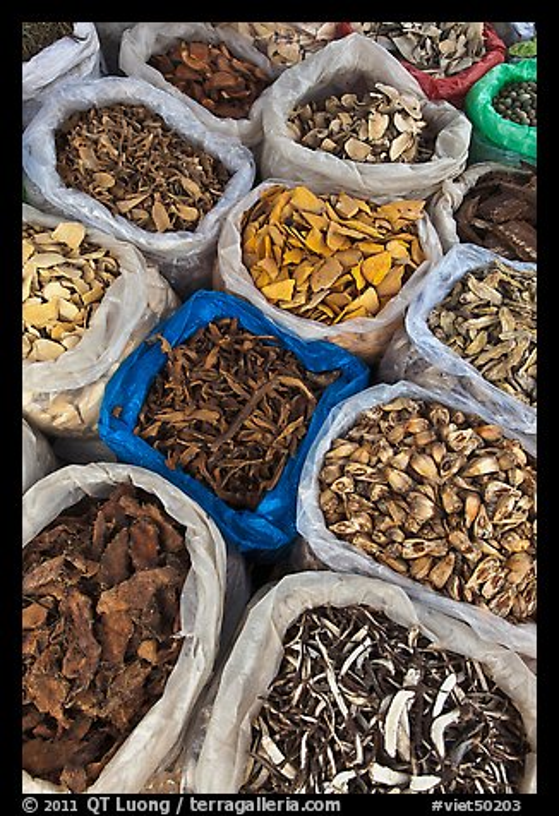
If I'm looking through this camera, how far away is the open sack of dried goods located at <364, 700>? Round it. 1.5 metres.
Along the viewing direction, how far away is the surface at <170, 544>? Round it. 1.6 metres.
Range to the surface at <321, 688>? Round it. 1.5 metres.
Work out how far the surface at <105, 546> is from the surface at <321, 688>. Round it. 0.3 metres.
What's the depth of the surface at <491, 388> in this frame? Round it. 1.7 metres.
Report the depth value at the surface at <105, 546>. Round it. 1.6 metres.
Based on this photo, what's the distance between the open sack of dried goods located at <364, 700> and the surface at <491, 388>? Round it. 0.4 metres.
